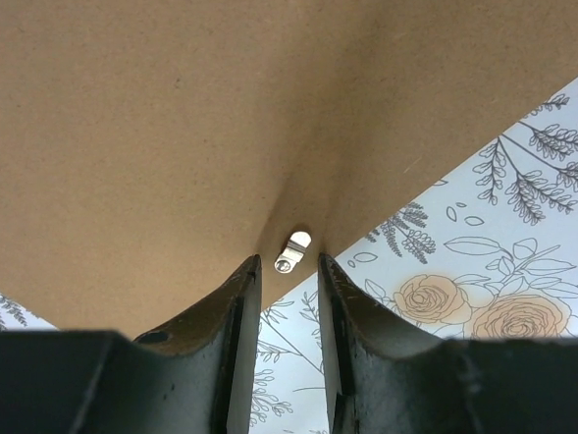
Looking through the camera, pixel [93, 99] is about 13 cm away.
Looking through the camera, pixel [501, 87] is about 11 cm away.
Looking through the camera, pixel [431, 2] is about 10 cm away.
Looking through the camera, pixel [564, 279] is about 15 cm away.
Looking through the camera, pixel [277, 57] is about 12 cm away.
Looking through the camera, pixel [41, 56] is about 12 cm away.
